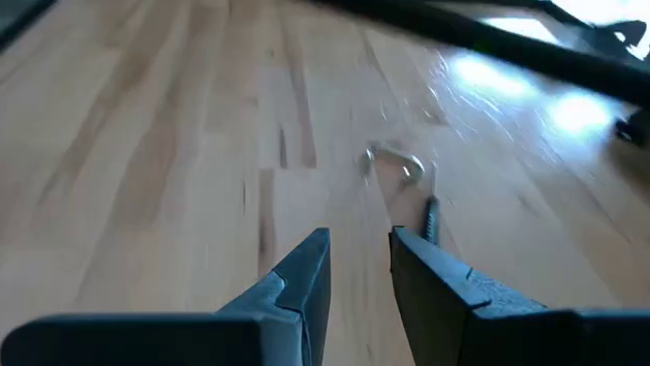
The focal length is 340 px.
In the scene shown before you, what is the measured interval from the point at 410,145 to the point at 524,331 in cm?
25.1

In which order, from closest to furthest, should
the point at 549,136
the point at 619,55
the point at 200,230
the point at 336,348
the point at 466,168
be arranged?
1. the point at 336,348
2. the point at 200,230
3. the point at 466,168
4. the point at 549,136
5. the point at 619,55

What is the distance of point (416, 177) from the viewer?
25.8cm

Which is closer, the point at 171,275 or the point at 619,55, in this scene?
the point at 171,275

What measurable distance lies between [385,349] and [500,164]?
191 millimetres

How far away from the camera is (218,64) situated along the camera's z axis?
13.30 inches

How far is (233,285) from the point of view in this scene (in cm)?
18.4

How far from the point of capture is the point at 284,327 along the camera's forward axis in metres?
0.05

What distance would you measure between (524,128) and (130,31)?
0.42m

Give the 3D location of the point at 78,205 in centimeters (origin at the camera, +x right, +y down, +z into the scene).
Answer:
(-15.3, 1.4, 20.7)

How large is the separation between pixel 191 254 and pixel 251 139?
108 mm

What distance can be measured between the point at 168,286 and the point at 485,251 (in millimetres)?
194

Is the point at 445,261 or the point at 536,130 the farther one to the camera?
the point at 536,130

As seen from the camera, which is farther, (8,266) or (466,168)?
(466,168)

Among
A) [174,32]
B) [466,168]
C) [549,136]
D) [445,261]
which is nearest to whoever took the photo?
[445,261]

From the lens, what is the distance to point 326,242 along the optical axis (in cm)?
9.1

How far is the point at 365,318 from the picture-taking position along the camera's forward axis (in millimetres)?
179

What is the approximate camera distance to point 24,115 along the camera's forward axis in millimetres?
256

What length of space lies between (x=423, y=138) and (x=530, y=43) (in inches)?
11.38

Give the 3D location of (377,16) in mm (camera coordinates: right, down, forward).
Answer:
(75, -237, 473)

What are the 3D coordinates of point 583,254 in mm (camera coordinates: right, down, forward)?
(178, 50, 225)

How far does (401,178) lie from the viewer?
0.26 meters

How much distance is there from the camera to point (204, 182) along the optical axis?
231mm
